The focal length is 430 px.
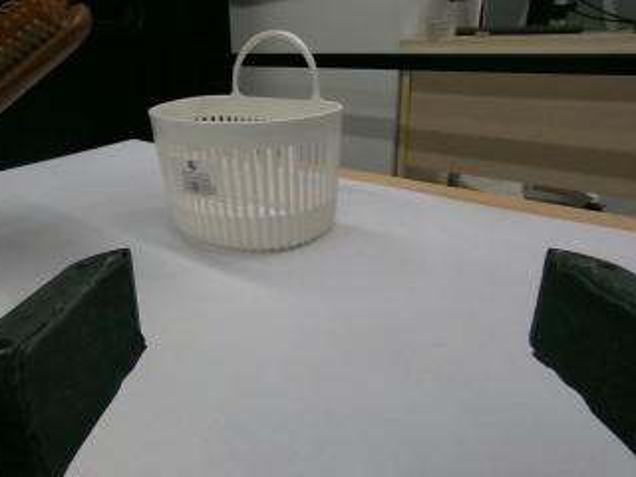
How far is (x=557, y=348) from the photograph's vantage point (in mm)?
88

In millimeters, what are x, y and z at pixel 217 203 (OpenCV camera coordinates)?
(-74, -26, 315)

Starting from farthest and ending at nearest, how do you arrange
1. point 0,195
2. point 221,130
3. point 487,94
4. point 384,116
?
point 384,116 > point 487,94 > point 0,195 > point 221,130

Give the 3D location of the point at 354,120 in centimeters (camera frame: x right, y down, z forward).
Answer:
(13.2, -43.1, 158.2)

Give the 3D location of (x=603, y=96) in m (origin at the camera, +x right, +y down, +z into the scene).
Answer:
(0.760, -0.380, 1.188)

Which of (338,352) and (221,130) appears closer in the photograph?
(338,352)

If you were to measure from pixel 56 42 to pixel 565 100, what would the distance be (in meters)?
1.31

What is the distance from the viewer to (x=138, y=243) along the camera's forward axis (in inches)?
13.72

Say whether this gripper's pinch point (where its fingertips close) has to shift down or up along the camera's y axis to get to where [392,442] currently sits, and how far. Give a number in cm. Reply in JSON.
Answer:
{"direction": "down", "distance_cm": 7.7}

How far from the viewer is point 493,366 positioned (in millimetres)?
218

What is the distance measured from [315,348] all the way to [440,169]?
4.551ft

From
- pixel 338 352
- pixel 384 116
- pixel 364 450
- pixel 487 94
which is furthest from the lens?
pixel 384 116

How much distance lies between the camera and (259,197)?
1.023 ft

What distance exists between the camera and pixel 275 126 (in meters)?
0.29

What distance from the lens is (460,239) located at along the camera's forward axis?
35.1 cm

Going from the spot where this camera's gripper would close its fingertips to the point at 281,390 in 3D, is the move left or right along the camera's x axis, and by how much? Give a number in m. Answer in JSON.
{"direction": "left", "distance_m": 0.020}

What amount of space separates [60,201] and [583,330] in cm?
48.6

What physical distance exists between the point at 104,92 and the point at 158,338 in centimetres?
149.8

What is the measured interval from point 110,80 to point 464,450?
163.8cm

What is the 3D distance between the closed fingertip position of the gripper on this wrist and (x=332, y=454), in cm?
10.0

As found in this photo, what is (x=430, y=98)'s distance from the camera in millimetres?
1431

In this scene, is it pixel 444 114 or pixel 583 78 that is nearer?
pixel 583 78

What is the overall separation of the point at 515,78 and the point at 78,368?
1434 millimetres

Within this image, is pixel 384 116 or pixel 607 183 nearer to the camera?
pixel 607 183

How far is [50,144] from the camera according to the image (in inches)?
54.04

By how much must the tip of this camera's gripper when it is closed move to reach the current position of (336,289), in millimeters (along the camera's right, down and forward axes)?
(9, 27, 172)

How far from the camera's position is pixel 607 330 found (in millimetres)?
77
